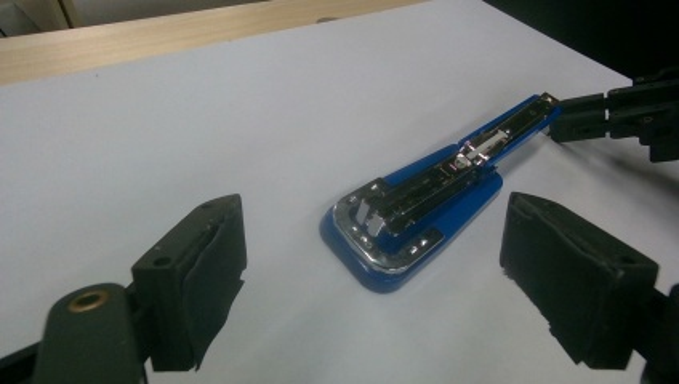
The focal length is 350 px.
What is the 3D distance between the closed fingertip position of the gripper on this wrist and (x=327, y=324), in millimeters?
78

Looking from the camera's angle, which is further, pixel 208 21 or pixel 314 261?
pixel 208 21

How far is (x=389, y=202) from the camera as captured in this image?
17.7cm

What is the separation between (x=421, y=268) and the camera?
0.194 m

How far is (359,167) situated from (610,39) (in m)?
0.671

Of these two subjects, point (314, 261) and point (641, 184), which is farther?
point (641, 184)

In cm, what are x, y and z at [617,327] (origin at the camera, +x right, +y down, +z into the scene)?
(5.3, 2.6, 6.6)

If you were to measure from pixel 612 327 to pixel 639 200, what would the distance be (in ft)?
0.934

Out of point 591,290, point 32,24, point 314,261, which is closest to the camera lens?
point 591,290

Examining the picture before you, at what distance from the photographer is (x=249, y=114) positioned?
252 mm

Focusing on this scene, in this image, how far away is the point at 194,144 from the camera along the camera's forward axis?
8.79 inches

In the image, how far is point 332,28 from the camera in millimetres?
364

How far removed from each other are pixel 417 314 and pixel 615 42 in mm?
723

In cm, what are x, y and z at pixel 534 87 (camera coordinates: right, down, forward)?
(20.7, -11.2, 36.9)

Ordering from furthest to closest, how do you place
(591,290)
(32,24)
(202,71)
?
(32,24) > (202,71) > (591,290)

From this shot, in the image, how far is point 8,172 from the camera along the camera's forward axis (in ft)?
0.605

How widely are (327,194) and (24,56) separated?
0.883ft

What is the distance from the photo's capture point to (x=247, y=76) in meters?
0.280

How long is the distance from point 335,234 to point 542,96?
8.22 inches

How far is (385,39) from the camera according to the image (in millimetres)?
373

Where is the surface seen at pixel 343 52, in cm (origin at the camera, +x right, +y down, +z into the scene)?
(0.3, -13.6, 33.6)

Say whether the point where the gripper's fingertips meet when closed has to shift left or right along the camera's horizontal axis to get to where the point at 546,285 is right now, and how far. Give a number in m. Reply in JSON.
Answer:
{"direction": "right", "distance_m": 0.038}

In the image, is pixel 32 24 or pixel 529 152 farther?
pixel 32 24

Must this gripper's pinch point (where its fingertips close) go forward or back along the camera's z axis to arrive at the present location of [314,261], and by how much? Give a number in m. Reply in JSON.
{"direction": "forward", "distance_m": 0.073}

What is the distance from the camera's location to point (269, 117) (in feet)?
0.834

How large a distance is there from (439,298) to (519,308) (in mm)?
48

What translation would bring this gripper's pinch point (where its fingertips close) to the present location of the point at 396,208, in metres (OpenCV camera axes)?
(0.019, 0.001, 0.063)
